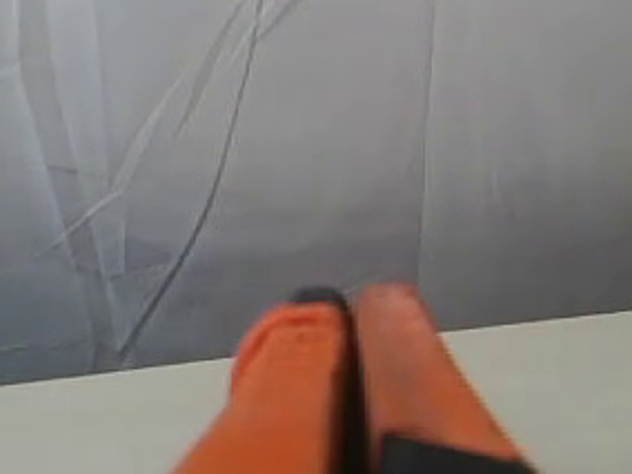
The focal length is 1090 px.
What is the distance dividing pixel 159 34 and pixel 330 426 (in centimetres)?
71.9

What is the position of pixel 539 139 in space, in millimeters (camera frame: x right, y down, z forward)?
(183, -79, 892)

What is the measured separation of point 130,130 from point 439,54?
0.795 ft

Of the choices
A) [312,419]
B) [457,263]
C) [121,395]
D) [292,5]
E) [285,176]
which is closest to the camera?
[312,419]

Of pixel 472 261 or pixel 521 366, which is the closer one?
pixel 521 366

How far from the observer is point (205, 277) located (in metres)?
0.89

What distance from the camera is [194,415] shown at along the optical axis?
2.338ft

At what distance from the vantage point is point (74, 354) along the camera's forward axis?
90.2 cm

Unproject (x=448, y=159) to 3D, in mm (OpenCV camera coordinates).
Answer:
(107, -62, 884)

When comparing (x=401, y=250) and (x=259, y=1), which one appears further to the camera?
(x=401, y=250)

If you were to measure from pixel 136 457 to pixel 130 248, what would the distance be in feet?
0.76

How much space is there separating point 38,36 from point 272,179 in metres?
0.21

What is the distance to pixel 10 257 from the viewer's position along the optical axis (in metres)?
0.85

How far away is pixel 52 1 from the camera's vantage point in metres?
0.76

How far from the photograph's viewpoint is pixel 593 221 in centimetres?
94.5

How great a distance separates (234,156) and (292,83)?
0.241ft

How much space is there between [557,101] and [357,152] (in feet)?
0.56

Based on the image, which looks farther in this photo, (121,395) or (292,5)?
(292,5)

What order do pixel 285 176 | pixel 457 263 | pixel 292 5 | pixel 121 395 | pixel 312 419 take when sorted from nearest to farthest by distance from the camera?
pixel 312 419, pixel 121 395, pixel 292 5, pixel 285 176, pixel 457 263

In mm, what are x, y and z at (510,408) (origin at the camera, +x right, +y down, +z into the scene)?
(126, 109, 733)

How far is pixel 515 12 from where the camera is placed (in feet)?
2.72

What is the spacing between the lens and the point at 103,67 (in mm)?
788

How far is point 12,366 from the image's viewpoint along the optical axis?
35.30 inches
